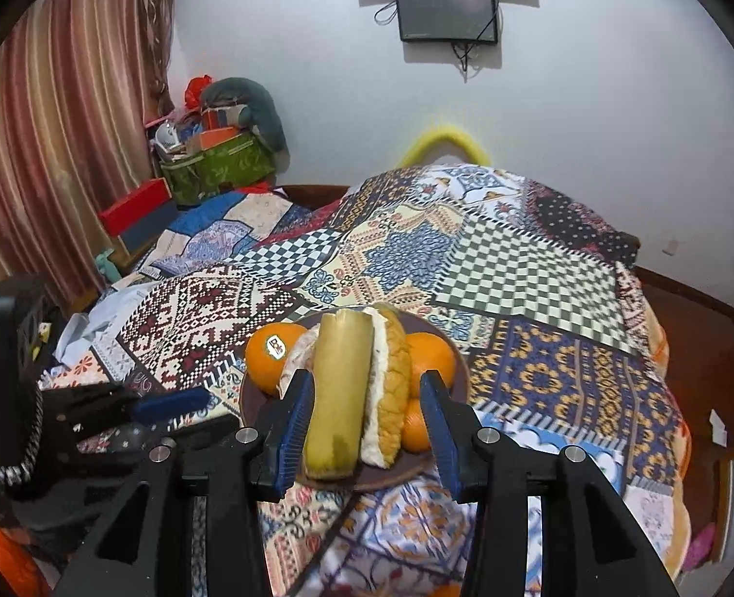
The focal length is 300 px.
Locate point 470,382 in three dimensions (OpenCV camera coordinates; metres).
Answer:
(0.084, 0.068, 0.229)

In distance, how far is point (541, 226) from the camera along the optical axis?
42.2 centimetres

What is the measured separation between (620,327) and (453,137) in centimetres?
113.0

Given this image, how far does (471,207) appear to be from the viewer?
17.66 inches

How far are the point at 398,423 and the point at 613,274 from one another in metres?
0.431

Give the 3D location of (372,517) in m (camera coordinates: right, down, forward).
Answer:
(0.004, 0.147, 0.163)

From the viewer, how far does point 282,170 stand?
5.336 feet

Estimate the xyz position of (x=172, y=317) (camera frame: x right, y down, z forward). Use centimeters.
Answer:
(-26.3, 2.4, 34.5)

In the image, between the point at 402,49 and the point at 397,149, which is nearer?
the point at 402,49

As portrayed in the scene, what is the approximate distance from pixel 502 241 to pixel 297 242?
1.070 ft

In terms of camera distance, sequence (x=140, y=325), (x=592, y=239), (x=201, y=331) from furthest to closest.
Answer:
(x=592, y=239)
(x=140, y=325)
(x=201, y=331)

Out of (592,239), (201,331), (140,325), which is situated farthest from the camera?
(592,239)

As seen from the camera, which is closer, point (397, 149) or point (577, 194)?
point (577, 194)

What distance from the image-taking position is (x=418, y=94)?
1.079 meters

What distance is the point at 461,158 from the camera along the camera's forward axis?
1.193 meters

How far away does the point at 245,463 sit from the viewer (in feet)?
0.208

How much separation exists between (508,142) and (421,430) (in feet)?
4.267

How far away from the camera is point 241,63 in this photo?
120.2cm

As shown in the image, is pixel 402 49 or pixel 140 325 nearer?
pixel 140 325

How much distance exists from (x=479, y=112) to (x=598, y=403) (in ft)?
4.081

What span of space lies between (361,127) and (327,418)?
1.438 m

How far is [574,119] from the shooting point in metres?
0.847

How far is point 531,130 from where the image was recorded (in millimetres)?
978
